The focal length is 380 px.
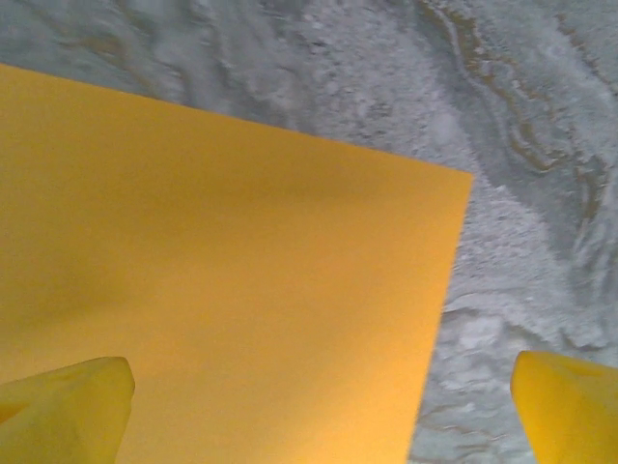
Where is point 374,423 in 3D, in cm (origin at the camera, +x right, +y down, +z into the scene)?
(2.5, 8.0, 15.8)

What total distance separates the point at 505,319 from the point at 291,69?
14.4cm

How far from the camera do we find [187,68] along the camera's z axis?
108mm

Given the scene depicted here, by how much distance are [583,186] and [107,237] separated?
0.658ft

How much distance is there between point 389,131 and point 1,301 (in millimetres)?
129

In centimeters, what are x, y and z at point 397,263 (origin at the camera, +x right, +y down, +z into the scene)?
(3.2, 1.2, 14.7)

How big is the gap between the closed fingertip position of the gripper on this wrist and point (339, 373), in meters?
0.058

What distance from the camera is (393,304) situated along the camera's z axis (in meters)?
0.150

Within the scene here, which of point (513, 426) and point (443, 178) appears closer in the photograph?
point (443, 178)

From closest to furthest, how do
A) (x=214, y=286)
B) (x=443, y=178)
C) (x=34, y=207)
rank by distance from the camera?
(x=34, y=207)
(x=214, y=286)
(x=443, y=178)

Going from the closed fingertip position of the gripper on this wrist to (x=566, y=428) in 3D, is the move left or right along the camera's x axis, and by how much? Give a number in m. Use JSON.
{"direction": "right", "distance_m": 0.049}

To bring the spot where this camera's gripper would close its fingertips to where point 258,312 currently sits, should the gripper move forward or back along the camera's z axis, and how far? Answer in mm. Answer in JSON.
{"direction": "forward", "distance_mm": 37}

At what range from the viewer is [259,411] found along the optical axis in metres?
0.137

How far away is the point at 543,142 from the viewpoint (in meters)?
0.163

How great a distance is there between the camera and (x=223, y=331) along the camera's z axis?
0.415 feet

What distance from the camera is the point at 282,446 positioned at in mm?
144

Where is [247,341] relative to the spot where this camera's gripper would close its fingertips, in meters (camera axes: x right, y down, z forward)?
(-0.024, 0.003, 0.038)

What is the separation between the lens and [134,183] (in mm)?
108

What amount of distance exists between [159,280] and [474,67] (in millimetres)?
136

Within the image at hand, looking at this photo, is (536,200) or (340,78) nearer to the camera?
(340,78)

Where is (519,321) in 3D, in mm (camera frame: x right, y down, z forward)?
(98, 42, 179)

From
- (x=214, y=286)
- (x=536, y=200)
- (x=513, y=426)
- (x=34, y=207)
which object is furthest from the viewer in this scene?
(x=513, y=426)

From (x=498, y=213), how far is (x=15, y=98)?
17.0 cm

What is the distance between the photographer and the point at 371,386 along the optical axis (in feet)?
0.504

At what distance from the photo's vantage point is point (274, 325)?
5.23 inches

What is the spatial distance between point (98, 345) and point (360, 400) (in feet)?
0.325

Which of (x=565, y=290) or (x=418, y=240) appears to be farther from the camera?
(x=565, y=290)
